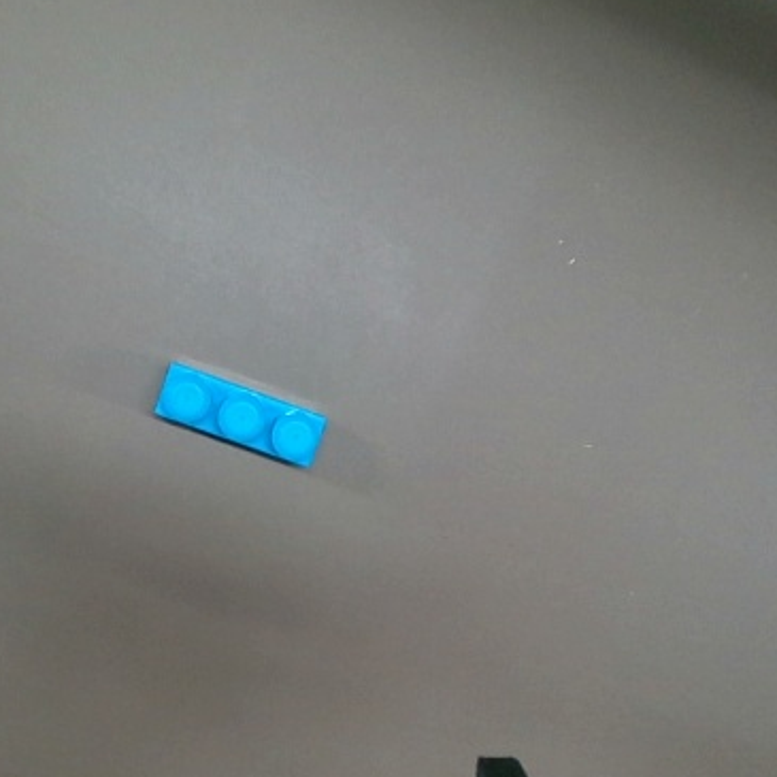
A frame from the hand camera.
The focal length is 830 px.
Query: Length of the block at (203, 403)? A rough figure will do.
Result: close to 4 inches
Query: For the block at (203, 403), is its width over 2 inches?
Result: no
